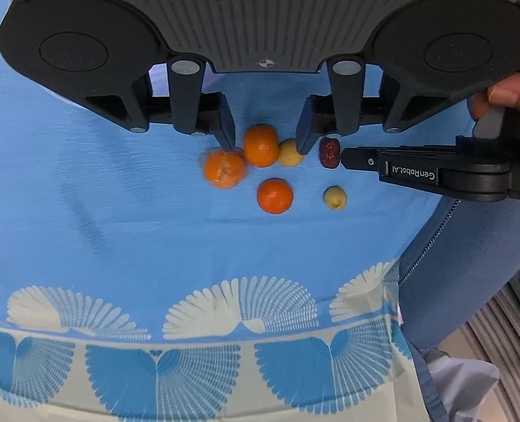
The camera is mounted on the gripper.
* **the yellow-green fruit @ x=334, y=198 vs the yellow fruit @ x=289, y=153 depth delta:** 0.049m
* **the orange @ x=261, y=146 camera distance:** 0.228m
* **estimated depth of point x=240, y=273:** 0.366m
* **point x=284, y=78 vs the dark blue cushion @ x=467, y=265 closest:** point x=284, y=78
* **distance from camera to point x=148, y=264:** 0.312m
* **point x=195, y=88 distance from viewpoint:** 0.069m
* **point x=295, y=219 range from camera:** 0.328m
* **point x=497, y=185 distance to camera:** 0.090m
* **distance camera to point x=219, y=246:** 0.324m
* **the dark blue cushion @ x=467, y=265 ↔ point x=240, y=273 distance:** 0.346m
